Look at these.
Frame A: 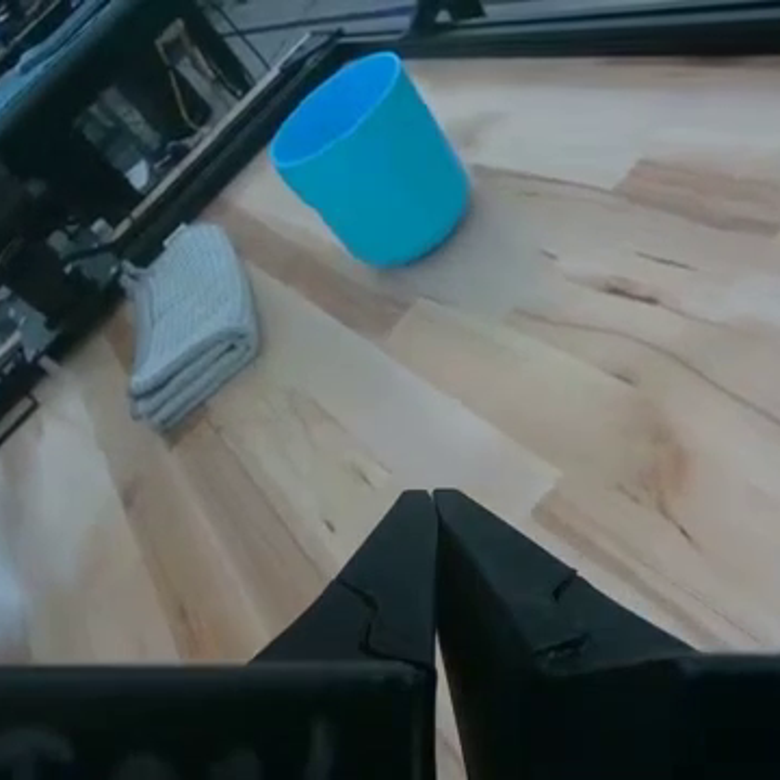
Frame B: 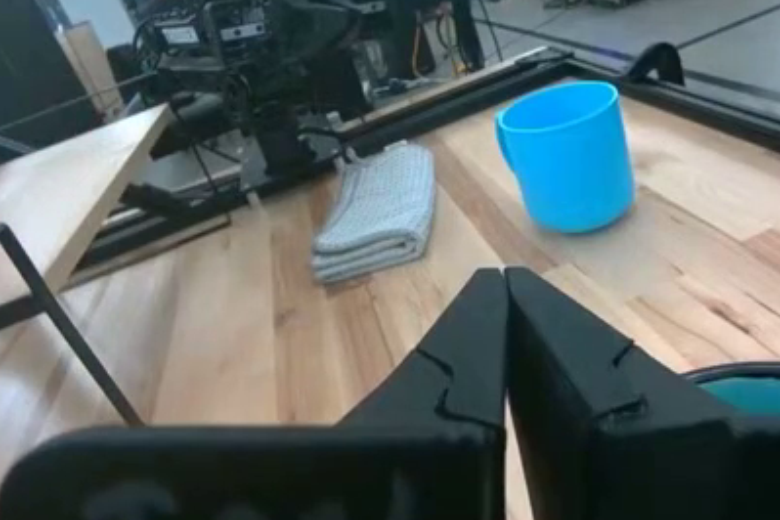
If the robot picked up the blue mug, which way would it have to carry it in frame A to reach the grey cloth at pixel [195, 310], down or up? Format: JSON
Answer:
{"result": "down"}
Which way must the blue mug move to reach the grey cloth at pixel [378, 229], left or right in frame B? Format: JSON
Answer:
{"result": "left"}
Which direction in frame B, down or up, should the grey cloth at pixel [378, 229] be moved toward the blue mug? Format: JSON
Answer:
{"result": "up"}
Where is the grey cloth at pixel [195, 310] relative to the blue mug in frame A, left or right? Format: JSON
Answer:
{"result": "left"}
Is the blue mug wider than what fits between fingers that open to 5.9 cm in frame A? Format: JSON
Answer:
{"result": true}
